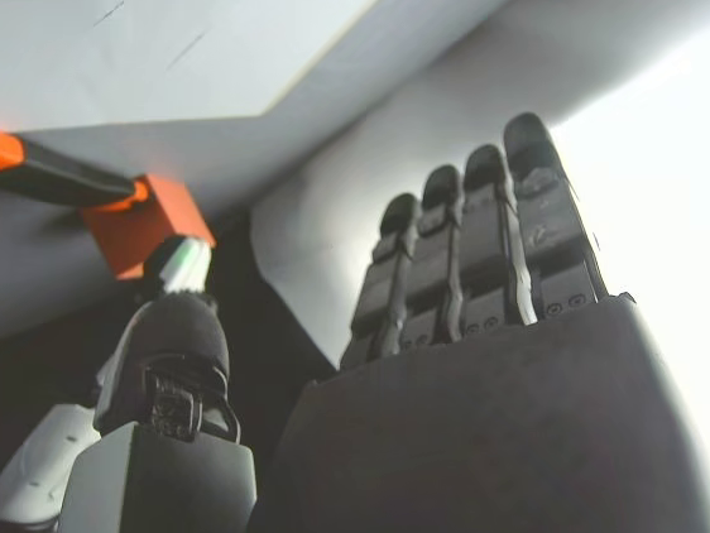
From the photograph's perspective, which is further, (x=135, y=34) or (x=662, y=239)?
(x=662, y=239)

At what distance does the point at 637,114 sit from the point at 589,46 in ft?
0.207

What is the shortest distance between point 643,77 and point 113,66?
33.2 cm

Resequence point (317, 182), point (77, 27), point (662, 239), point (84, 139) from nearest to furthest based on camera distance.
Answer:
point (77, 27) < point (84, 139) < point (662, 239) < point (317, 182)

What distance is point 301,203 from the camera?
50.6cm

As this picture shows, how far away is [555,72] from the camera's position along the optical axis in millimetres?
322

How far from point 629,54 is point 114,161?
35.9cm

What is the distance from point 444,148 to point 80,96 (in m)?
0.287

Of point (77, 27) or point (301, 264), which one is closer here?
point (77, 27)

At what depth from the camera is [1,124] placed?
0.615 ft

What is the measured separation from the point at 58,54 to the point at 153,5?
40 millimetres

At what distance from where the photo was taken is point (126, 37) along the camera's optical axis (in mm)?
174

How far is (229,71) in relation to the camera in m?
0.231

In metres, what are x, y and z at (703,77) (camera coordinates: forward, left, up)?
(0.270, -0.243, 0.133)

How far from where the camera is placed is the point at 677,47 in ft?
0.890

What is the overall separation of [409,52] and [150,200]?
0.224 meters

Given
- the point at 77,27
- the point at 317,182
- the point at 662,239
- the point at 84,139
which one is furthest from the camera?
the point at 317,182

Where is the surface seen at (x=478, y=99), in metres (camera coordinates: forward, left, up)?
(0.365, -0.109, 0.148)

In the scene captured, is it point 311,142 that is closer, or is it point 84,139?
point 84,139

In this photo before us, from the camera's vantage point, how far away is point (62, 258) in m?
0.410

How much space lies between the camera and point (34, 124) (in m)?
0.199

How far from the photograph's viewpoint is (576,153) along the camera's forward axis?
33.6cm

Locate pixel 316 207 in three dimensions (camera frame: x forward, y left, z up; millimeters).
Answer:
(491, 44, 68)
